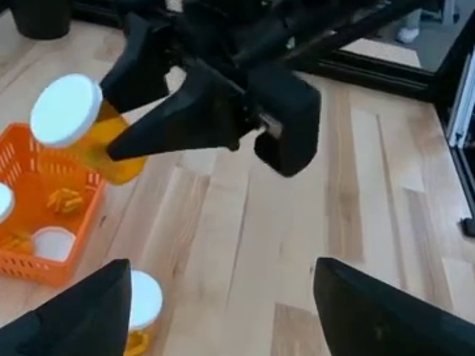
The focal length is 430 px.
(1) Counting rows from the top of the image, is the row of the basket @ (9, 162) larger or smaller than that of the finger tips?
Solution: smaller
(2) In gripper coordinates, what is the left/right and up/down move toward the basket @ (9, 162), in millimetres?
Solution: left 188 millimetres and down 49 millimetres
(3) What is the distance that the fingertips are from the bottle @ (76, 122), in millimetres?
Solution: 149 millimetres
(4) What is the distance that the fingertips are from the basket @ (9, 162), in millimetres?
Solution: 365 millimetres
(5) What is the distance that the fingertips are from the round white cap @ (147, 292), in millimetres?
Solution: 204 millimetres
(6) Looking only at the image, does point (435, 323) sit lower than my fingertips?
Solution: yes
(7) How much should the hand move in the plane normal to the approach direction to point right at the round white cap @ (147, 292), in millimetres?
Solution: left 41 millimetres and down 108 millimetres
